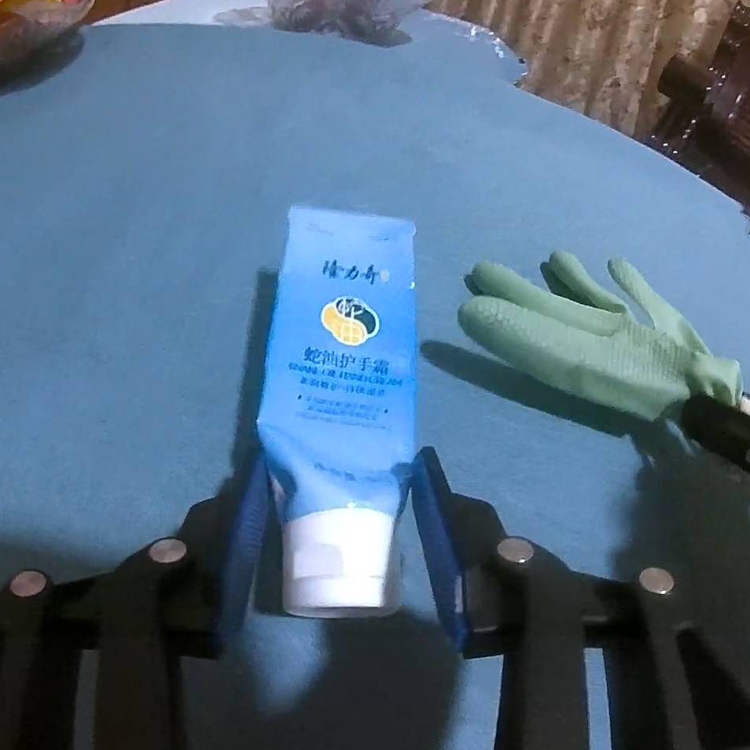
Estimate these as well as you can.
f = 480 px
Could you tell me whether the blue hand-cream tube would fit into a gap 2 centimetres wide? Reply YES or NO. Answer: NO.
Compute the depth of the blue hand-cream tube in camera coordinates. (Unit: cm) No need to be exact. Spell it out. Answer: Thirteen centimetres.
